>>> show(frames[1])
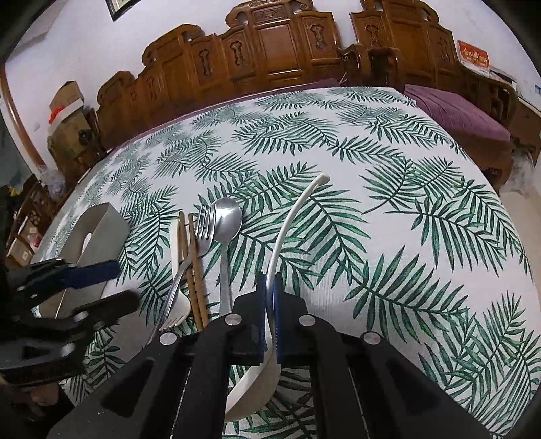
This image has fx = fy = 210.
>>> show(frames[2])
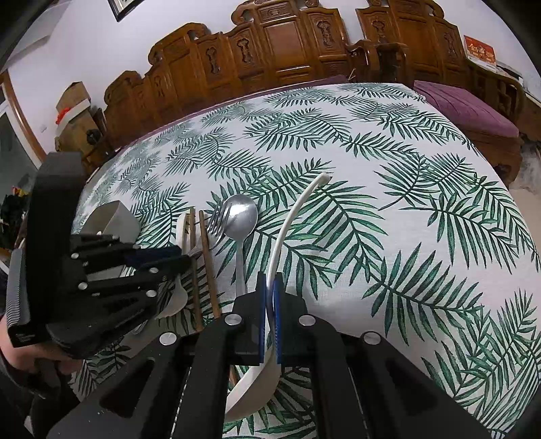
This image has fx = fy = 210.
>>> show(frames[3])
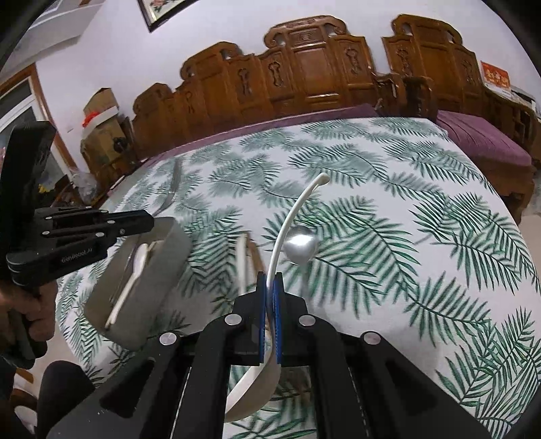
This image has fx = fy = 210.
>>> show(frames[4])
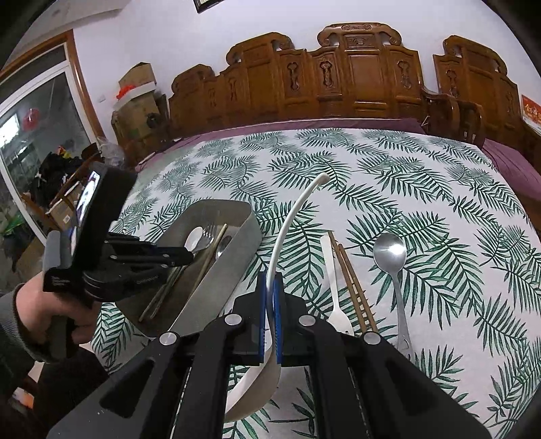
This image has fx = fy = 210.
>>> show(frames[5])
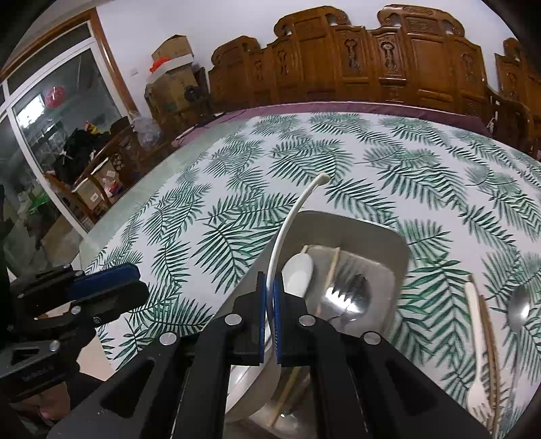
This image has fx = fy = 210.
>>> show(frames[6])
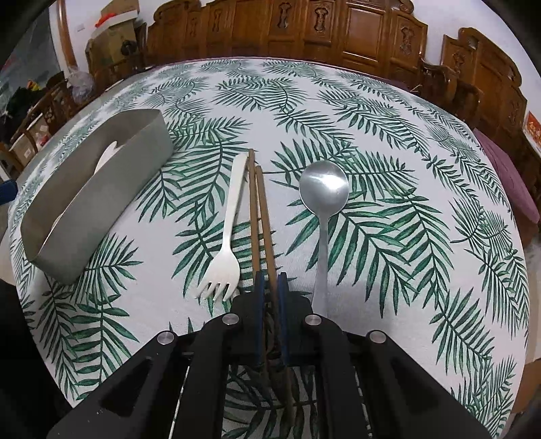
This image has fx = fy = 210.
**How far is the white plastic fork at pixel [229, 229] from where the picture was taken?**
155 millimeters

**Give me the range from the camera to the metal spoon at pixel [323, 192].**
158 millimeters

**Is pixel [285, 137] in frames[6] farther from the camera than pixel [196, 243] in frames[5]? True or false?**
false

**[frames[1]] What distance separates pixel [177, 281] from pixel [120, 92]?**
1898 millimeters

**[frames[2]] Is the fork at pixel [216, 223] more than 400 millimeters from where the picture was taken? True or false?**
false

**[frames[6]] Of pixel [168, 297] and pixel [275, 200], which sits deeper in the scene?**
pixel [275, 200]

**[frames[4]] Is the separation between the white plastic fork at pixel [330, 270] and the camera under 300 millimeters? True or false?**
true

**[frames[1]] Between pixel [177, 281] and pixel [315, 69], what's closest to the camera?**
pixel [177, 281]

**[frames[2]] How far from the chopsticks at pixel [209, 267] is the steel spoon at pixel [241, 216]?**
59 millimeters

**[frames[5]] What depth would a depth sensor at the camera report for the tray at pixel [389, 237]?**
163 millimeters

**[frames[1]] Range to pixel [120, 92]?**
1123 millimeters

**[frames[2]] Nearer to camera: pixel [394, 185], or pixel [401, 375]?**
pixel [401, 375]

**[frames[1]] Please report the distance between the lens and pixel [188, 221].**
245 millimeters

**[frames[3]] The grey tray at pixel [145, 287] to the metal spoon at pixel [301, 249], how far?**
201 millimeters

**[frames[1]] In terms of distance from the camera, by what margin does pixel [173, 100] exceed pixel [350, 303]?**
1014 millimeters

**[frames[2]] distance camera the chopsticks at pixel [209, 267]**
195 millimeters

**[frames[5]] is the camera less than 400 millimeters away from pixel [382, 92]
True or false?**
false

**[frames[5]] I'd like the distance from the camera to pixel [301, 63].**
1027 millimeters

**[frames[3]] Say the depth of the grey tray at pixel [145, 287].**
224 millimeters

